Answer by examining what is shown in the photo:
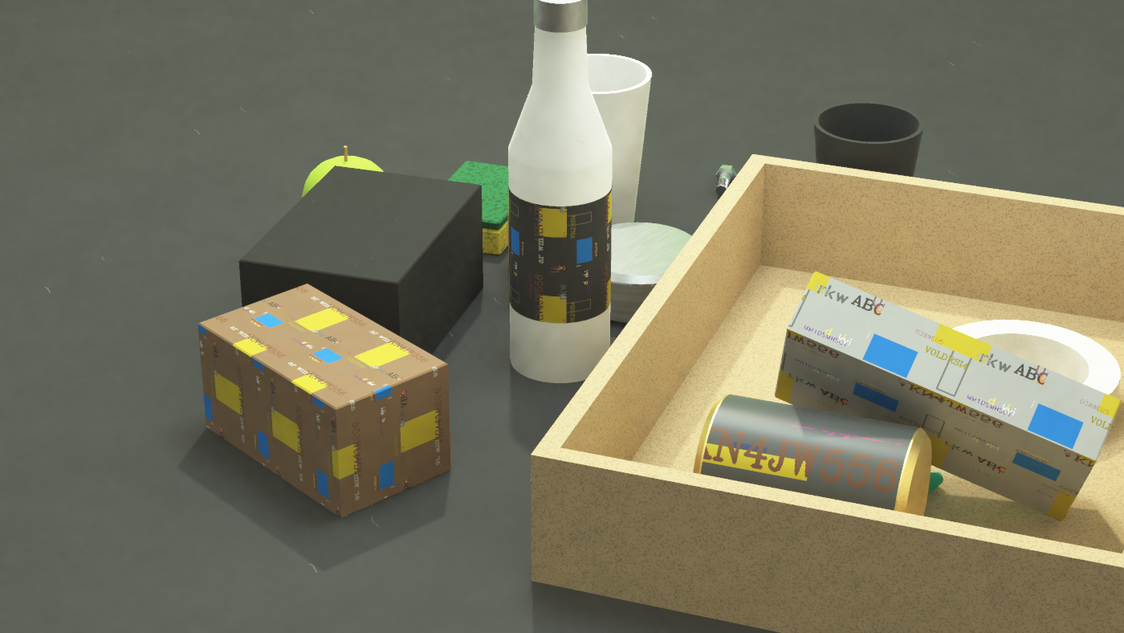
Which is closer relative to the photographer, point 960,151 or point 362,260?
point 362,260

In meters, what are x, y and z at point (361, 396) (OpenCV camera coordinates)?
(-0.105, 0.042, 1.209)

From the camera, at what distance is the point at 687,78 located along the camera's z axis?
179.7cm

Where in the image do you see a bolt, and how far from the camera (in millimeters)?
[724,178], 1601 millimeters

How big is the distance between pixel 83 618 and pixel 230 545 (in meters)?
0.092

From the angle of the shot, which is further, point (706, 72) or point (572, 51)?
point (706, 72)

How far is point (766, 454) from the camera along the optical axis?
1.159 meters

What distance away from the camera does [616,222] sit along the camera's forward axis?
1519mm

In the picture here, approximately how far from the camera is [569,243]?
1.320 m

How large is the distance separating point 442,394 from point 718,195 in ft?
1.356

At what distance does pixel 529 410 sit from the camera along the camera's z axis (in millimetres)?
1333

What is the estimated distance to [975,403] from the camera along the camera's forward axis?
1.152 meters

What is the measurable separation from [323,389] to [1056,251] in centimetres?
48.4

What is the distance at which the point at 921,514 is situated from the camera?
1.191 meters

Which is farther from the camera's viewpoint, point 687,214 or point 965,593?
point 687,214

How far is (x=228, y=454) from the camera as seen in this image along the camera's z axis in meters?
1.289

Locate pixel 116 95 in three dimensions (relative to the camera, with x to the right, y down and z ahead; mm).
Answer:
(-341, -170, 1764)

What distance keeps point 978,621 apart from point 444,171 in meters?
0.660
